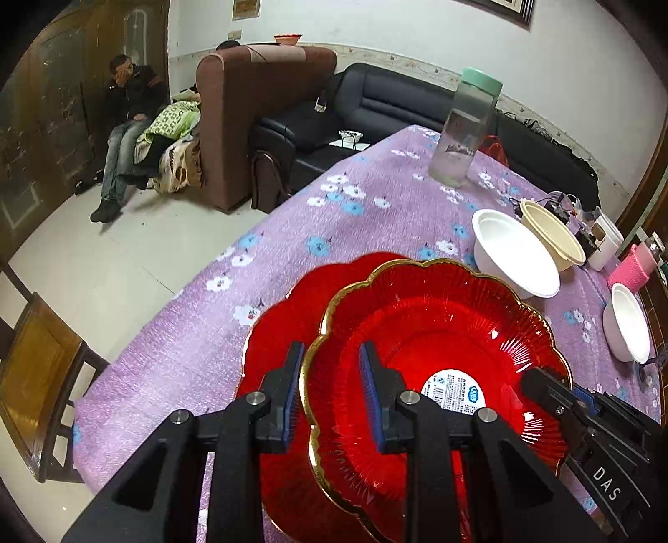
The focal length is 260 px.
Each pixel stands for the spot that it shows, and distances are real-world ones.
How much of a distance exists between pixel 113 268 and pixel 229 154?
904mm

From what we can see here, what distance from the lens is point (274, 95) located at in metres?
1.054

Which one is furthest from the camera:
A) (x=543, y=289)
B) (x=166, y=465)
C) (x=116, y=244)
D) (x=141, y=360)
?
(x=116, y=244)

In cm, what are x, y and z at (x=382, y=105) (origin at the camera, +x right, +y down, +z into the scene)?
(28.4, -102.5, 122.1)

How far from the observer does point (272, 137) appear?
1081 millimetres

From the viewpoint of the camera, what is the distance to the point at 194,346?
155 millimetres

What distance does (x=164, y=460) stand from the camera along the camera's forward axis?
0.161 ft

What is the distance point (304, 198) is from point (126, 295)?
1.207 m

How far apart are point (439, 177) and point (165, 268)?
124.9 cm

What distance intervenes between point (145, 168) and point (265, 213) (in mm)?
857

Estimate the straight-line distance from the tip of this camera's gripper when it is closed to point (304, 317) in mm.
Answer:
25

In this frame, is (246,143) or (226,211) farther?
(226,211)

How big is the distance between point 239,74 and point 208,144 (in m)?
0.397

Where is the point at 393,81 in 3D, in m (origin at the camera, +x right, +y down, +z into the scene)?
(0.351, -1.166, 1.137)

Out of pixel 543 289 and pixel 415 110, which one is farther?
pixel 415 110

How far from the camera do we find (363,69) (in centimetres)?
116.7

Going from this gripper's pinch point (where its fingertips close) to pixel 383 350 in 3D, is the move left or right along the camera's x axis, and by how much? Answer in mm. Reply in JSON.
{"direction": "right", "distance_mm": 27}

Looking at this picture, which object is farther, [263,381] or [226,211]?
[226,211]

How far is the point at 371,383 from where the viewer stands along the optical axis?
0.291 feet

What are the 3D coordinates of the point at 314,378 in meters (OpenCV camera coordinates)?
(-0.008, 0.041, 0.102)

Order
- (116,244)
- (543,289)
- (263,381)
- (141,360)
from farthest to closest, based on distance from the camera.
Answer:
(116,244), (543,289), (141,360), (263,381)

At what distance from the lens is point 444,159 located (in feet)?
1.169

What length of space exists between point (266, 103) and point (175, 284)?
100.5cm

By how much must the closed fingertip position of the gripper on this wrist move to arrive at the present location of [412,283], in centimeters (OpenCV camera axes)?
(4.7, -3.3, 1.9)

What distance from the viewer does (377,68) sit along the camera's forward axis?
1.170m

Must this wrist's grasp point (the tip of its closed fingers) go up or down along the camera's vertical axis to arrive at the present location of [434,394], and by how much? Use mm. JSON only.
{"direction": "down", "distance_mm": 27}

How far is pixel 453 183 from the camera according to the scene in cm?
38.0
